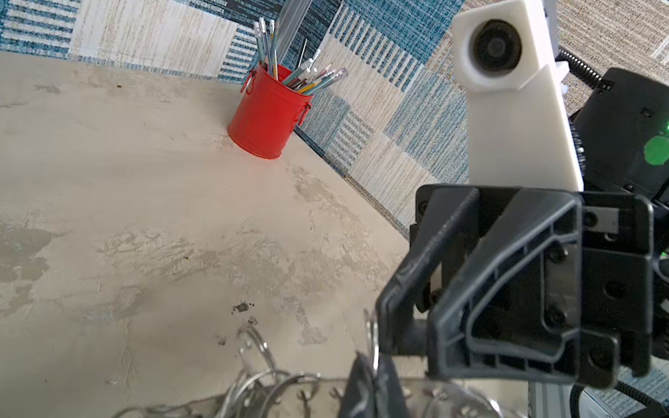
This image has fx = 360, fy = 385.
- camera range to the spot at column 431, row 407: 123 mm
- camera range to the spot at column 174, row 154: 467 mm
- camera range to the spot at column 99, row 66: 517 mm
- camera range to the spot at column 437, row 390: 139 mm
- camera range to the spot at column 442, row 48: 606 mm
